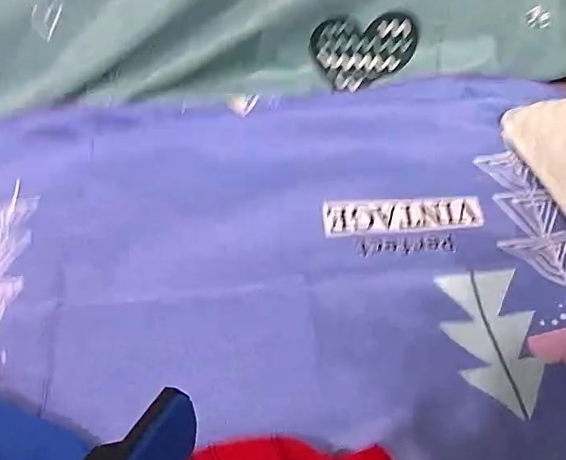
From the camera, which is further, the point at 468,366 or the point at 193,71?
the point at 193,71

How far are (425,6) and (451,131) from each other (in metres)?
0.184

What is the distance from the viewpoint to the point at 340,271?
473 mm

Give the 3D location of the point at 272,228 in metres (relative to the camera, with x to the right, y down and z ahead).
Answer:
(-0.010, -0.001, 0.505)

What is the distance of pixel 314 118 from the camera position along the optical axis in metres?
0.585

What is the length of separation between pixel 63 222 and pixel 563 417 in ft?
1.755

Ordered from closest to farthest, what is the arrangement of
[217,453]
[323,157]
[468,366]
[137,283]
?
[217,453], [468,366], [137,283], [323,157]

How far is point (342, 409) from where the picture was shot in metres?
0.376

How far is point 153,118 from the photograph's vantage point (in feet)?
1.984

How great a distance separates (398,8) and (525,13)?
0.187 meters

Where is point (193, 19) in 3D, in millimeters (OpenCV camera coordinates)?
(-123, -257, 580)

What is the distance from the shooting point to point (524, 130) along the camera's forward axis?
1.807ft

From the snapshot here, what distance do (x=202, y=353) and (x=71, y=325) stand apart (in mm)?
138

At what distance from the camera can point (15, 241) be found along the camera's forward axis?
513mm

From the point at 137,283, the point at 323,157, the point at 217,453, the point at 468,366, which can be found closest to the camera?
the point at 217,453

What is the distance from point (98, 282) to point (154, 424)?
1.334ft

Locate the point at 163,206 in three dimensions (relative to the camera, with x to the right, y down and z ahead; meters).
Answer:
(-0.130, -0.026, 0.527)

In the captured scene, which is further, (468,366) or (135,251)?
(135,251)

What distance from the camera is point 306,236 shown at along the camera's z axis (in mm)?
498

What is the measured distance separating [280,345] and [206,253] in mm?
123

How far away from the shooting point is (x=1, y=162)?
1.954ft

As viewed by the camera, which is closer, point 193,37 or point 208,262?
point 208,262

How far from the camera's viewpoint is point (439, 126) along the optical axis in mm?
582
